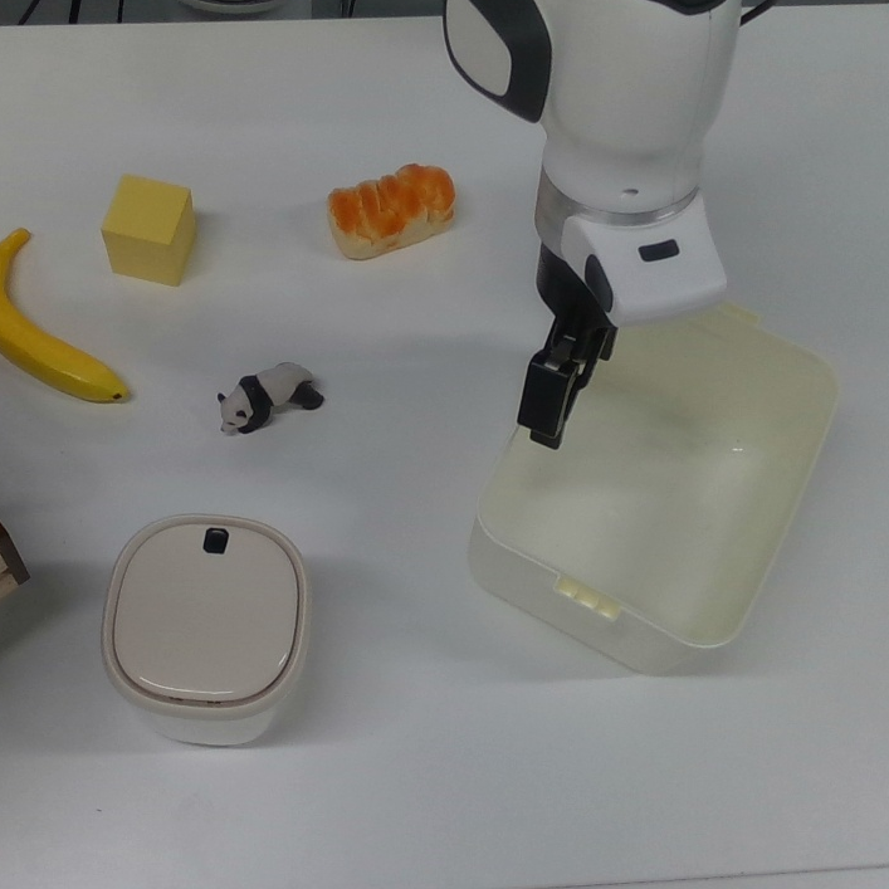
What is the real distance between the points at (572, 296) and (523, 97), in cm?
13.1
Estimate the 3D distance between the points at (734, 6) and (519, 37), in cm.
10.6
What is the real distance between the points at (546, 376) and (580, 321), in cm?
4.0
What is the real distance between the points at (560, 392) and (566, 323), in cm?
4.3
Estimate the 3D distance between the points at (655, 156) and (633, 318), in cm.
8.6
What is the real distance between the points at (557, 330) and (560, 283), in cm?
4.0
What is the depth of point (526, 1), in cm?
58.1
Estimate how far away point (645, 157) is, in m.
0.578
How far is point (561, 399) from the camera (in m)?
0.706
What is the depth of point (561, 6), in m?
0.558
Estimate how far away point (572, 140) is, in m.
0.593
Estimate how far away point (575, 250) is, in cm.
63.2
